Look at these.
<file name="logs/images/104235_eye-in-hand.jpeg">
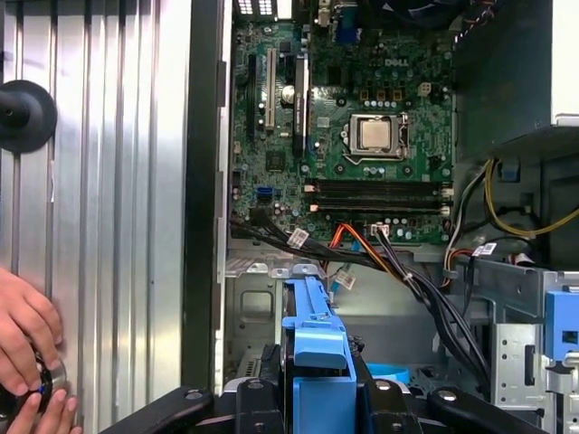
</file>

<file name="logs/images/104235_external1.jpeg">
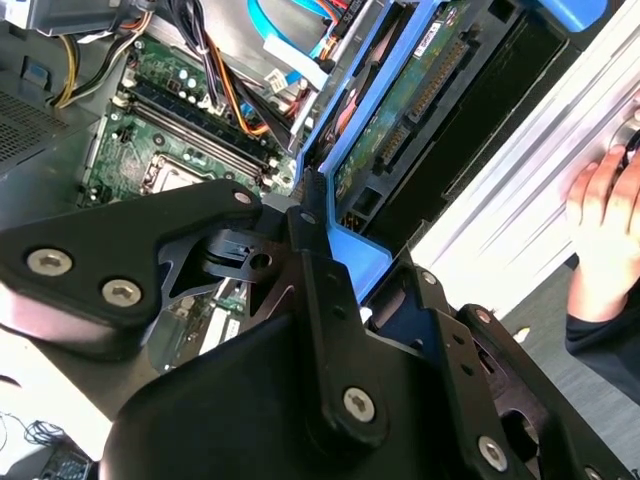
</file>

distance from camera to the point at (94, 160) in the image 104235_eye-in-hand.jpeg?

41.3 centimeters

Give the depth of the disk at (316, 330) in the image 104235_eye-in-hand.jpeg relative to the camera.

12.5 centimeters

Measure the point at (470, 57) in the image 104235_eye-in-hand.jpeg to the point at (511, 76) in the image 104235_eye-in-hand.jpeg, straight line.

8.6 centimeters

